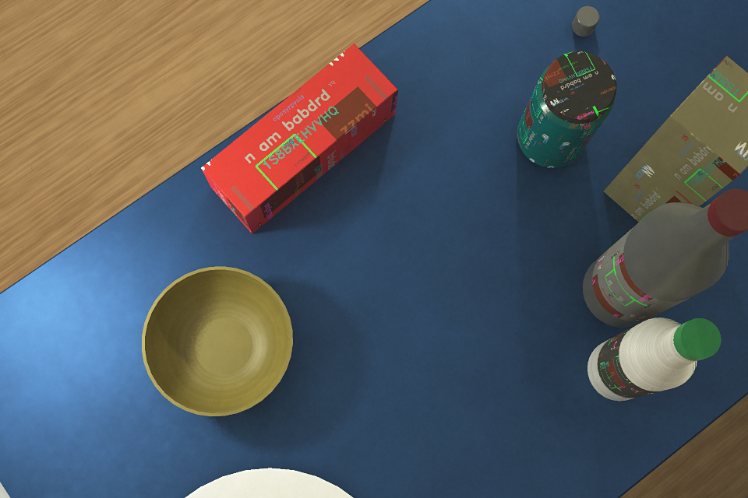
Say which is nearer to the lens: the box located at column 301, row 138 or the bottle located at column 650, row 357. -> bottle
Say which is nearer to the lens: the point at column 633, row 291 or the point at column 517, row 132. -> point at column 633, row 291
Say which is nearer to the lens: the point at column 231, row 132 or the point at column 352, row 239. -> point at column 352, row 239
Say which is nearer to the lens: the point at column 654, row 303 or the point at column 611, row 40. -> point at column 654, row 303
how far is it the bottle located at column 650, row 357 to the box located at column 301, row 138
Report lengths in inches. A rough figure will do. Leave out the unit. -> 15
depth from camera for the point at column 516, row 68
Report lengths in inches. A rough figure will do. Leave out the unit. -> 40
